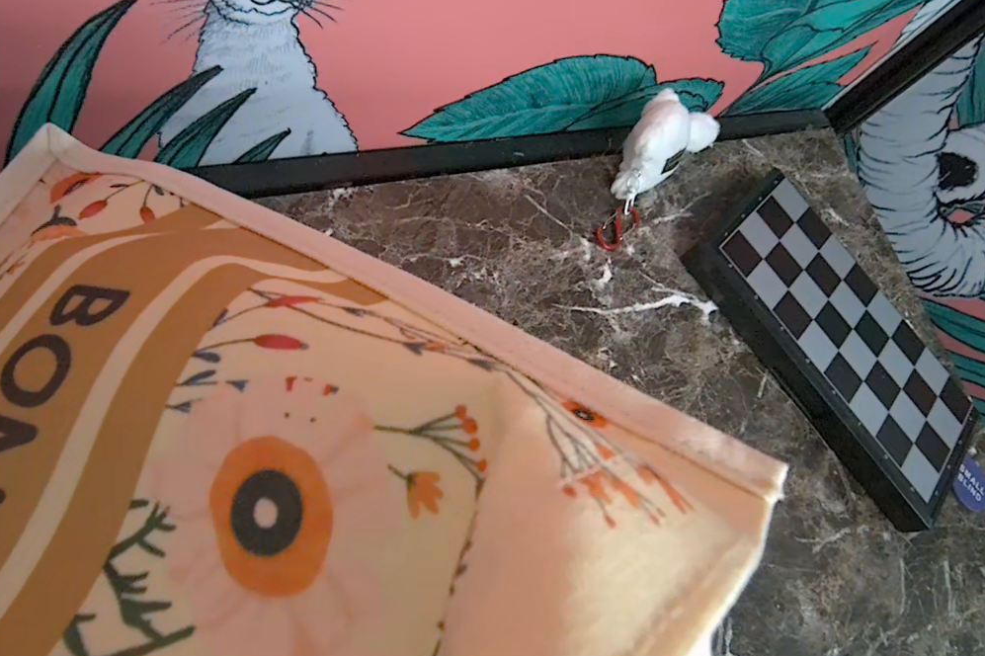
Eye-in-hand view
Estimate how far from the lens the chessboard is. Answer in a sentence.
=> The camera's distance to the chessboard comes out to 561mm.
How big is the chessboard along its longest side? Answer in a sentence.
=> The longest measurement of the chessboard is around 280mm.
